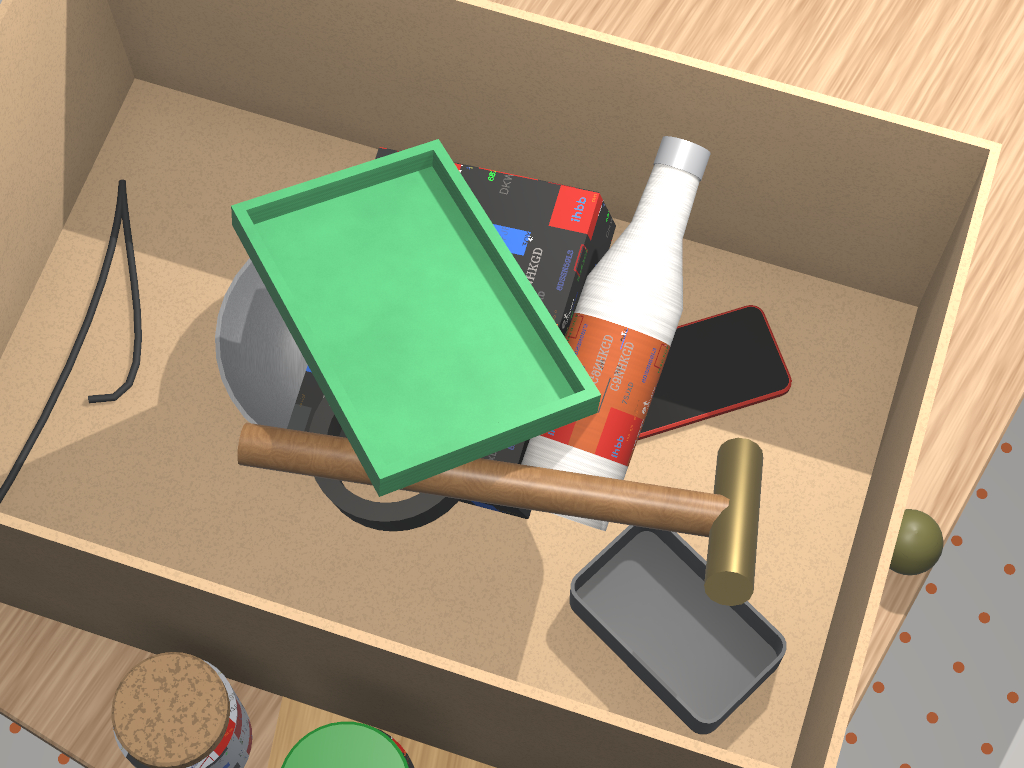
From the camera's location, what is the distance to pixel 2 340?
1.278 m

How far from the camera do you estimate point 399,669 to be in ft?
3.320

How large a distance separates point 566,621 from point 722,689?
109mm

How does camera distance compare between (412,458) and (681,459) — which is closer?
(412,458)

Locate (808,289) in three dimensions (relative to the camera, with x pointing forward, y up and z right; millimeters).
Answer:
(1301, 66, 206)

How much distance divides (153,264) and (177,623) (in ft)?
1.038

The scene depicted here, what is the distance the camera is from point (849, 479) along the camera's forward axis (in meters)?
1.247

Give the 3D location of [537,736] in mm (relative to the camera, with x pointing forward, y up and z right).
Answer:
(1051, -198, 14)

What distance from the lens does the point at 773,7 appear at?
139.5 centimetres

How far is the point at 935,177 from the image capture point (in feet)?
3.744

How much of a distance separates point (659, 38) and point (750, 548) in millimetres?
498

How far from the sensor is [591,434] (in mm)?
1071

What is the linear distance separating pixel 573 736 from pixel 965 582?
0.925 metres

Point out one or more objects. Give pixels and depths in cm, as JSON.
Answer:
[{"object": "bottle", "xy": [628, 323], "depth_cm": 107.3}, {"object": "jar", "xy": [180, 715], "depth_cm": 109.4}]

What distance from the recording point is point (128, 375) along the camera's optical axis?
1273mm

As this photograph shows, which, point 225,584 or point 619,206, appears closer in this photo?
point 225,584

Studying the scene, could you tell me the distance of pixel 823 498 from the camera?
4.073 feet

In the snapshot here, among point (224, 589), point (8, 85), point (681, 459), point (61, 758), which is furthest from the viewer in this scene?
point (61, 758)
